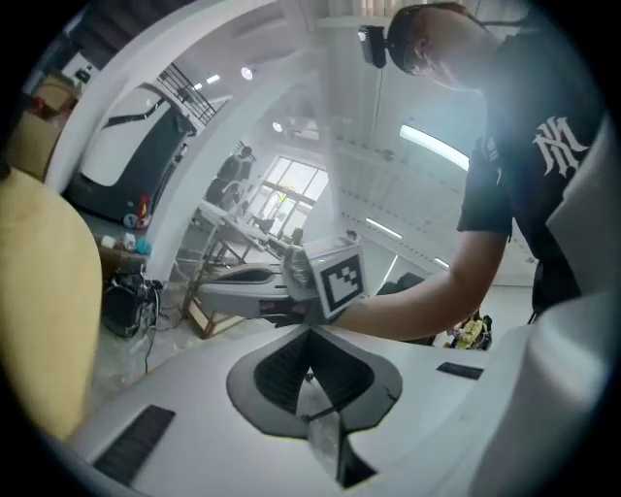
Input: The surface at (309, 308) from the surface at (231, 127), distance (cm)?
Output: ~133.6 centimetres
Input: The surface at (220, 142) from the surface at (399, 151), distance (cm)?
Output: ~236.3 centimetres
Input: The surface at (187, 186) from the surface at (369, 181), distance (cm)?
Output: ~322.9 centimetres
